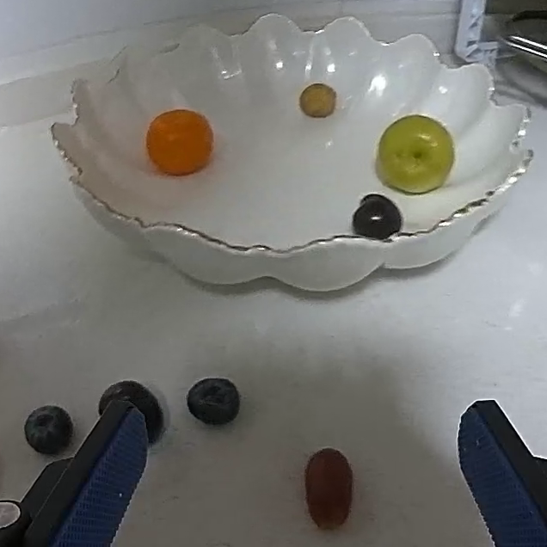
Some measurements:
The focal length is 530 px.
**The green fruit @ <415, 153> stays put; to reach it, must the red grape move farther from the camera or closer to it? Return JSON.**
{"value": "farther"}

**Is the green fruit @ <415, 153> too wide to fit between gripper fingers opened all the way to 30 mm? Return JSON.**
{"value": true}

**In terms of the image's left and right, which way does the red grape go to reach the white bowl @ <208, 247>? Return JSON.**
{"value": "left"}

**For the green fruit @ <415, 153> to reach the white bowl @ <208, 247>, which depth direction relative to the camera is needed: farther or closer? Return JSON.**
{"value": "closer"}

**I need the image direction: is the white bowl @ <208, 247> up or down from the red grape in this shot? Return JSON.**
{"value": "up"}

